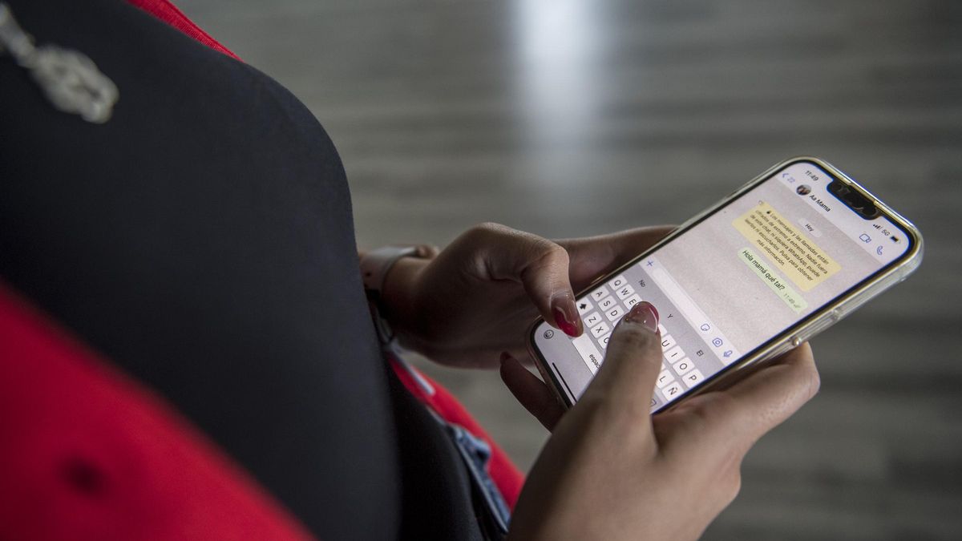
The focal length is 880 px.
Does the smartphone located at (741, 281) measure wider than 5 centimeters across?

Yes.

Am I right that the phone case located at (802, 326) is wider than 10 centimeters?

No.

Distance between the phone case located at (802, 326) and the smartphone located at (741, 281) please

It comes to 3.3 centimeters.

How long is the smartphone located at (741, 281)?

Roughly 15.8 centimeters.

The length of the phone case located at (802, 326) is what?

Somewhere around 15.5 centimeters.

